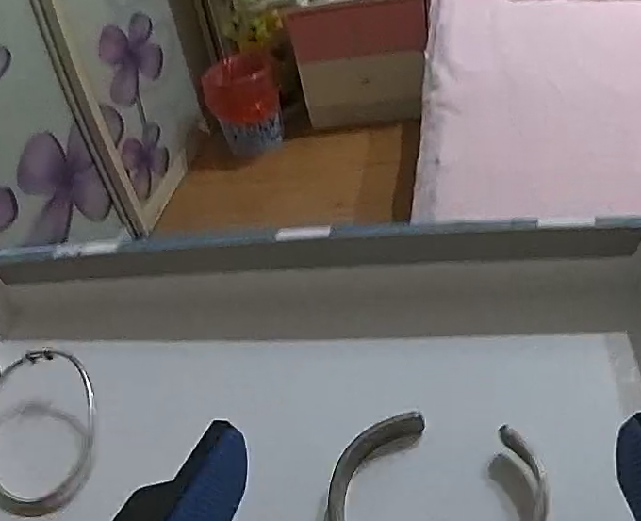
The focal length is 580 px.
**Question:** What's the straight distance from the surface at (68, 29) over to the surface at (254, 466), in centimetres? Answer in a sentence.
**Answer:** The distance separating the surface at (68, 29) and the surface at (254, 466) is roughly 143.2 centimetres.

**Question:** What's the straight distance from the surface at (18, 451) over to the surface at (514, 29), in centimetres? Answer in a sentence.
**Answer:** The distance separating the surface at (18, 451) and the surface at (514, 29) is roughly 128.0 centimetres.

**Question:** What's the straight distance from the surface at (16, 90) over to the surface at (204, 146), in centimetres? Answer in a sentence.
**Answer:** The distance separating the surface at (16, 90) and the surface at (204, 146) is roughly 90.1 centimetres.

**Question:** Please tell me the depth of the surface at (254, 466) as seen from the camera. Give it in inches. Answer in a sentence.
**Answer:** The camera is separated from the surface at (254, 466) by 7.6 inches.

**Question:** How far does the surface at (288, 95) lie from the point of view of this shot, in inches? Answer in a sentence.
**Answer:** The distance between the lens and the surface at (288, 95) is 77.7 inches.

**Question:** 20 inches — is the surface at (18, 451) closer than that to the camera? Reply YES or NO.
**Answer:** YES

